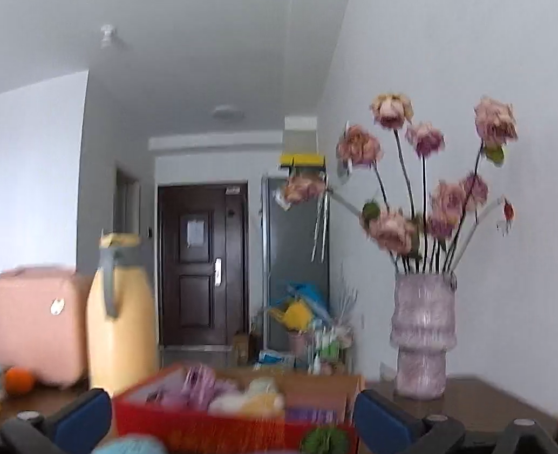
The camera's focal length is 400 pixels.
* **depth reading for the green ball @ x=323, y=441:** 0.40 meters.
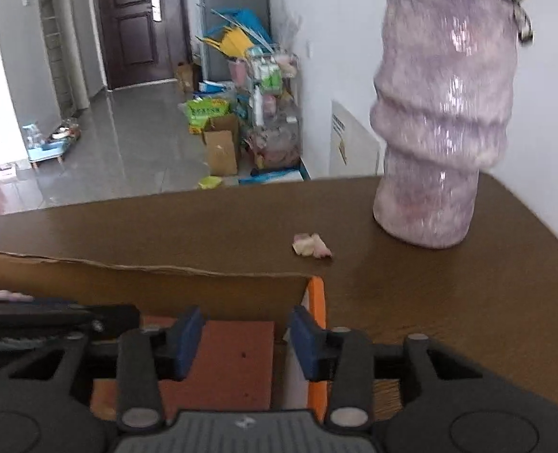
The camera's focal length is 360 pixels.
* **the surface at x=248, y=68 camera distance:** 1.82 meters.
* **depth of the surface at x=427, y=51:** 0.23 meters.
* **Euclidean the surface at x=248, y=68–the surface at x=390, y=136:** 1.74 meters.
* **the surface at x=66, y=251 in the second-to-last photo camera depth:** 2.75 meters.
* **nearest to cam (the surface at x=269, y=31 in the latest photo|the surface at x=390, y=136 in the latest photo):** The surface at x=390, y=136 in the latest photo.
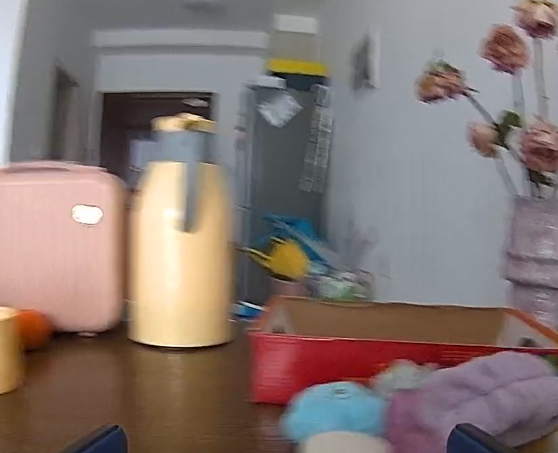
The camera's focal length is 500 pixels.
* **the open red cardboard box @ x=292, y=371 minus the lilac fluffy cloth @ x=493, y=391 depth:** 0.18 meters.
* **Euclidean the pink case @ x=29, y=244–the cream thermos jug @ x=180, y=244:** 0.22 meters.
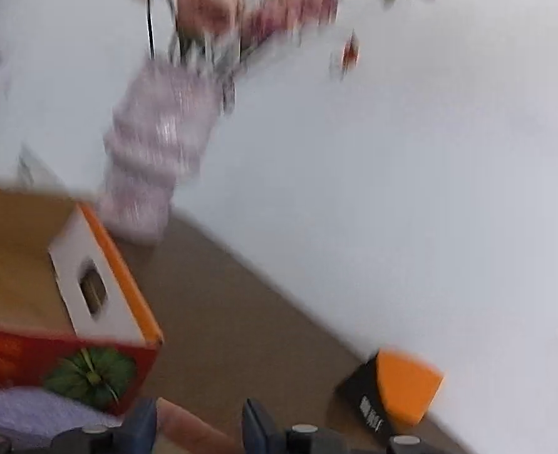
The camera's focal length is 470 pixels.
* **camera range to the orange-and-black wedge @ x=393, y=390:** 0.47 meters.
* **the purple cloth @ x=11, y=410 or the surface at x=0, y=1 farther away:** The surface at x=0, y=1.
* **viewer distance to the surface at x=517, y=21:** 0.53 meters.
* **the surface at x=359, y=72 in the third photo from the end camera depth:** 0.99 meters.
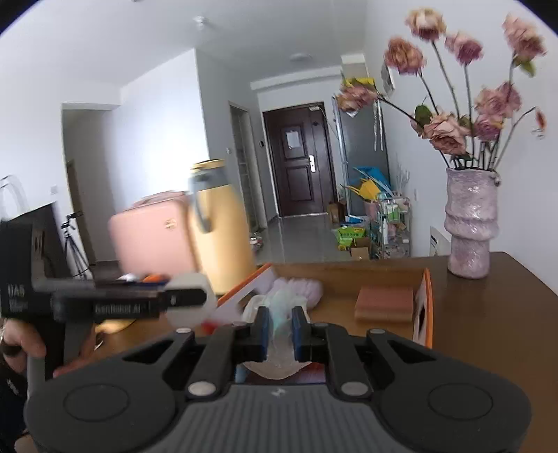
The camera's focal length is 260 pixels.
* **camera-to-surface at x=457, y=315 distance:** 0.37 meters.
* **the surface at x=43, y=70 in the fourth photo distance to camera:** 1.39 meters.
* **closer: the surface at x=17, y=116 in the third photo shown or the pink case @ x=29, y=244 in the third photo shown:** The pink case @ x=29, y=244 in the third photo shown.
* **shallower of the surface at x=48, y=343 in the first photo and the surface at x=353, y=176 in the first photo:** The surface at x=48, y=343 in the first photo.
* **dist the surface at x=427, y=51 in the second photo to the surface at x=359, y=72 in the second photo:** 0.85 meters.
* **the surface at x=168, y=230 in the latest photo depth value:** 0.63 meters.
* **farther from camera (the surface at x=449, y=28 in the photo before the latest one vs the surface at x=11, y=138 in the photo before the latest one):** The surface at x=11, y=138 in the photo before the latest one.
